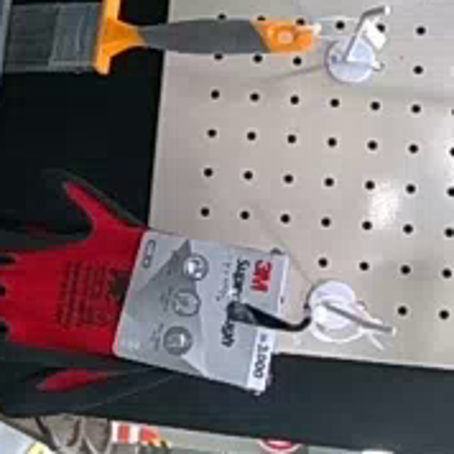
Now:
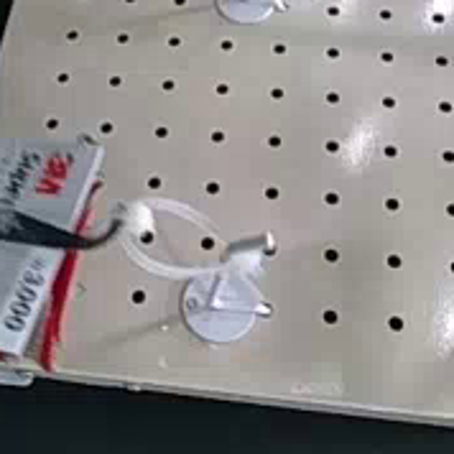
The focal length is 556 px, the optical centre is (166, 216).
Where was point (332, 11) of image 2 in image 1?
[417, 70]
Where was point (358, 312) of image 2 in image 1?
[420, 307]
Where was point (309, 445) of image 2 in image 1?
[378, 374]
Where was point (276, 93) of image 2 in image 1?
[372, 144]
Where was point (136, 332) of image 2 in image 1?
hidden
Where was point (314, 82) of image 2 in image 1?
[401, 135]
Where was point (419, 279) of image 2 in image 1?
out of view
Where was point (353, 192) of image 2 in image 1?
[423, 224]
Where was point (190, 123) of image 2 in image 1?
[309, 171]
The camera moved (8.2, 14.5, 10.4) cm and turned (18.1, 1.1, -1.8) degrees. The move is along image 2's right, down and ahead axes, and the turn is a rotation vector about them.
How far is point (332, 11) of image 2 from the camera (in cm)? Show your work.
Match in image 1: (417, 70)
Lens distortion: small
With the camera's turn undone = (417, 70) rotated by (-18.1, -1.1, 1.8) degrees = (399, 257)
Shift in y = 257 - 11 = 246 px
Pixels from centre = 257 - 216 = 41 px
Depth = (focal length × move down - pixels from centre × move ahead) / shift = (556 × 14.5 - 41 × 10.4) / 246 = (8062 - 426.4) / 246 = 7635.6 / 246 = 31.0 cm
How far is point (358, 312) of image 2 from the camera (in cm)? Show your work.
Match in image 1: (420, 307)
Lens distortion: small
With the camera's turn undone = (420, 307) rotated by (-18.1, -1.1, 1.8) degrees = (429, 511)
Shift in y = 511 - 312 = 199 px
Pixels from centre = 511 - 216 = 295 px
Depth = (focal length × move down - pixels from centre × move ahead) / shift = (556 × 14.5 - 295 × 10.4) / 199 = (8062 - 3068) / 199 = 4994 / 199 = 25.1 cm
